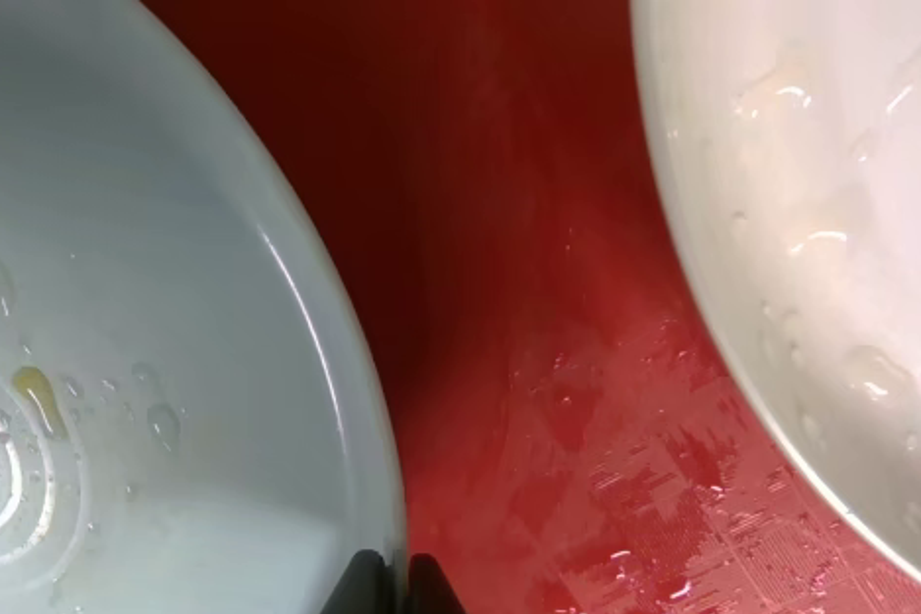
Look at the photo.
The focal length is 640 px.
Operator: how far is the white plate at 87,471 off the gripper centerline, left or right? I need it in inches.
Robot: left 2.2
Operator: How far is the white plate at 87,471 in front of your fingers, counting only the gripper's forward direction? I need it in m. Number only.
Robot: 0.025
